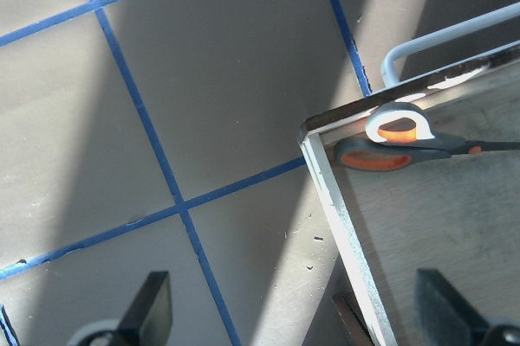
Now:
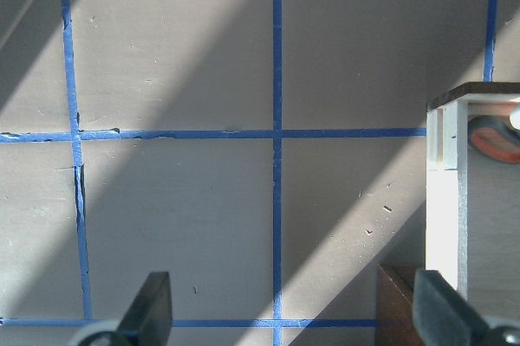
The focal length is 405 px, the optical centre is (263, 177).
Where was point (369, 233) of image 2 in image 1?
[310, 269]
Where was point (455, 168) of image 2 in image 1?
[332, 204]
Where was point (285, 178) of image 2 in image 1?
[206, 247]
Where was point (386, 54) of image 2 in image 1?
[256, 93]
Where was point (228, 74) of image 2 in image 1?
[110, 168]
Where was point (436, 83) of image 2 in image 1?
[315, 102]
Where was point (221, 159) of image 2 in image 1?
[136, 252]
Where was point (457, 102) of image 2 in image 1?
[308, 138]
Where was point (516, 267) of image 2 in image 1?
[444, 269]
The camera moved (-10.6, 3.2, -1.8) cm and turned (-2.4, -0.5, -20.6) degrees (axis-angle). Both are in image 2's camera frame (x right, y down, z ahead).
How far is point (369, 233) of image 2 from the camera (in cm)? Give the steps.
In image 1: (310, 269)
Lens distortion: small
With the camera's turn undone = (310, 269) rotated by (2.4, 0.5, 20.6) degrees = (281, 263)
Disparity in x = 281 - 369 = -88 px
Pixels from centre = 281 - 263 = 18 px
Depth = (focal length × move right - pixels from centre × move ahead) / disparity = (405 × (-10.6) - 18 × (-1.8)) / (-88) = (-4293 - (-32.4)) / (-88) = -4260.6 / (-88) = 48.4 cm
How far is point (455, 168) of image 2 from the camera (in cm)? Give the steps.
In image 1: (332, 204)
Lens distortion: small
With the camera's turn undone = (332, 204) rotated by (2.4, 0.5, 20.6) degrees = (324, 211)
Disparity in x = 324 - 455 = -131 px
Pixels from centre = 324 - 263 = 61 px
Depth = (focal length × move right - pixels from centre × move ahead) / disparity = (405 × (-10.6) - 61 × (-1.8)) / (-131) = (-4293 - (-109.8)) / (-131) = -4183.2 / (-131) = 31.9 cm
